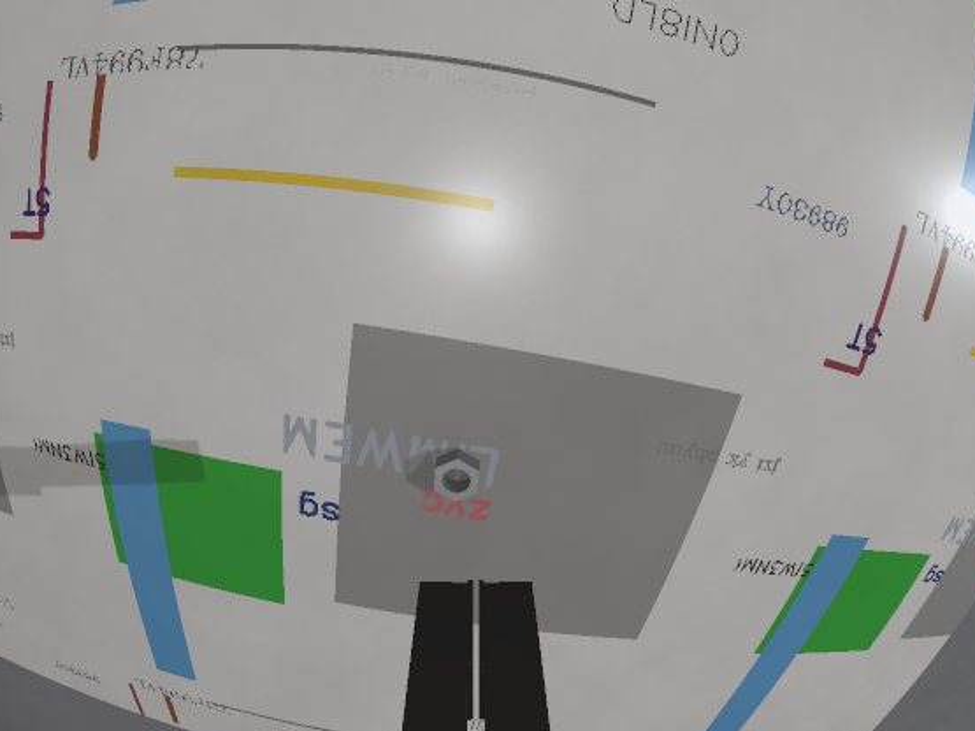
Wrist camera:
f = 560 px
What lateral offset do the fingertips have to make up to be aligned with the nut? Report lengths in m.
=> Left: 0.007 m
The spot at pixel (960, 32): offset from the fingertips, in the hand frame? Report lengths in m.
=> Right: 0.157 m, up: 0.147 m, forward: 0.066 m
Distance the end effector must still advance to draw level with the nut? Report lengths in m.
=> 0.068 m
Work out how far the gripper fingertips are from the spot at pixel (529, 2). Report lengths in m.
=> 0.140 m
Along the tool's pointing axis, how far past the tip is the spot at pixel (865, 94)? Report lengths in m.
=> 0.067 m
